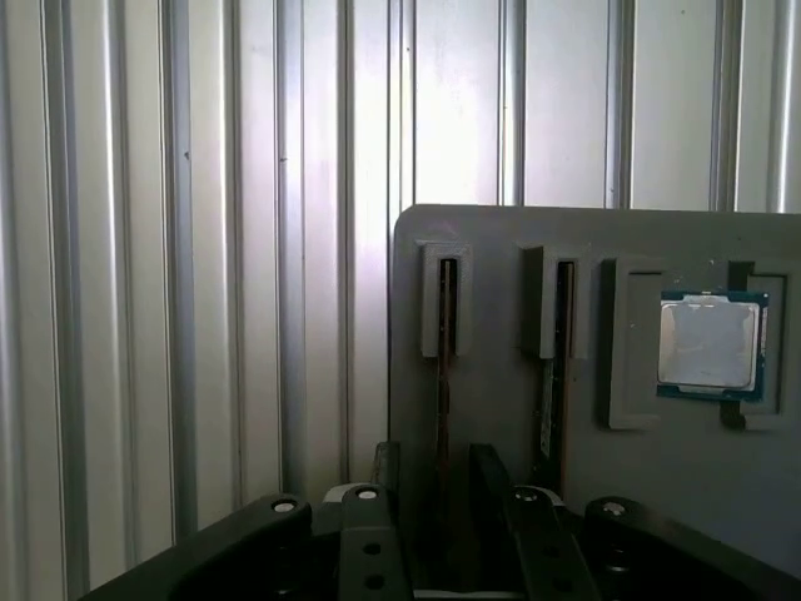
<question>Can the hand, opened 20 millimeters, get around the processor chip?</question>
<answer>No</answer>
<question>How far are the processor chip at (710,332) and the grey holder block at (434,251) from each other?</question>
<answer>Approximately 98 millimeters</answer>
